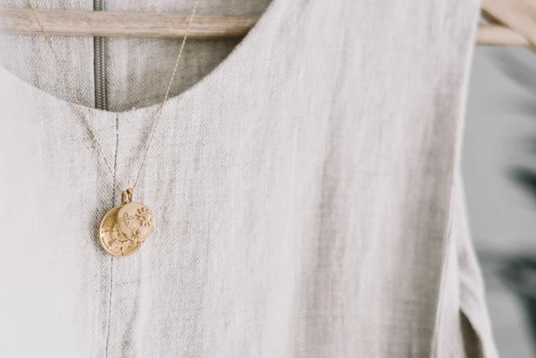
Prompt: How far would I have to move to get from point x=58, y=58 to the gold pendant at x=126, y=227 in a straight line? Report lengths in mm. Reply in plain English.
Response: Around 76 mm, point to point.

Prompt: Distance of point x=293, y=161 from the lens? Report lengths in mm. Reply in plain English.
Response: 232 mm or so.

Prompt: Distance between point x=198, y=159 and point x=376, y=57 please
Report lengths in mm. Reply in plain English.
Response: Estimated: 83 mm.

Prompt: From this vantage point, how far off is point x=198, y=159? Report lengths in mm. Reply in plain English.
Response: It's 219 mm away.

